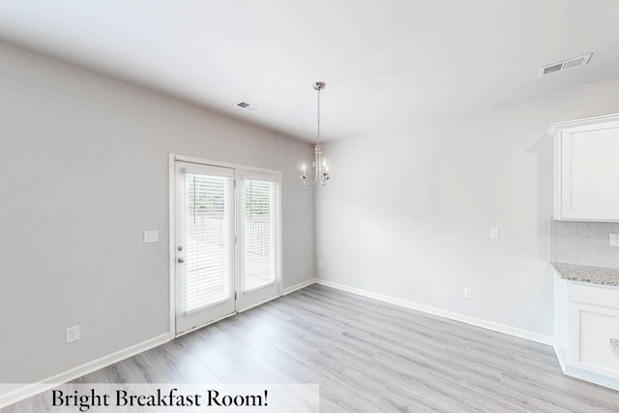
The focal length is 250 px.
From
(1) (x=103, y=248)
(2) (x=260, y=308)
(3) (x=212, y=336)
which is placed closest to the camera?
(1) (x=103, y=248)

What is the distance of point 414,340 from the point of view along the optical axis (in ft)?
9.57

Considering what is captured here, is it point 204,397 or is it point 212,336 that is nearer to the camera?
point 204,397

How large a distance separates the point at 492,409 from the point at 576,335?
43.1 inches

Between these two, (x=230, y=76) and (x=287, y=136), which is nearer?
(x=230, y=76)

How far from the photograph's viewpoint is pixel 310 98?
9.82ft

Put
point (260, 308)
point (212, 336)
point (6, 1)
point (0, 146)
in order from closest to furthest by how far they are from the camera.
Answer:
point (6, 1) < point (0, 146) < point (212, 336) < point (260, 308)

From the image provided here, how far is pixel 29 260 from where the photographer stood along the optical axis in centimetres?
207

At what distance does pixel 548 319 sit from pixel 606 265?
0.80m

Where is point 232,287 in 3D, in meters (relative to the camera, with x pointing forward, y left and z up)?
(3.58, 1.10, -1.16)

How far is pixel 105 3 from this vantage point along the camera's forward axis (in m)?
1.62

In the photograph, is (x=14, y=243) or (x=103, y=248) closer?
(x=14, y=243)

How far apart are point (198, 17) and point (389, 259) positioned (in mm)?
3842

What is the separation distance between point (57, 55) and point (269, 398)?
135 inches

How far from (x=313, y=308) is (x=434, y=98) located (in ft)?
10.8

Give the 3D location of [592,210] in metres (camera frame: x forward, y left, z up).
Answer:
(2.41, -2.73, -0.04)

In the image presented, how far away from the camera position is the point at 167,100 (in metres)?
2.95

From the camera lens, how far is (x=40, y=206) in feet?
6.96

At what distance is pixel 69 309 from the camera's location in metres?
2.25

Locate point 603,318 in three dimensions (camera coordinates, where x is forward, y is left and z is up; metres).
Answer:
(2.13, -2.50, -0.96)

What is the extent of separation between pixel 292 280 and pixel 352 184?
2086mm

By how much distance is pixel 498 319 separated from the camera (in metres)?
3.15

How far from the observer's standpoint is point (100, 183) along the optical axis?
244 centimetres
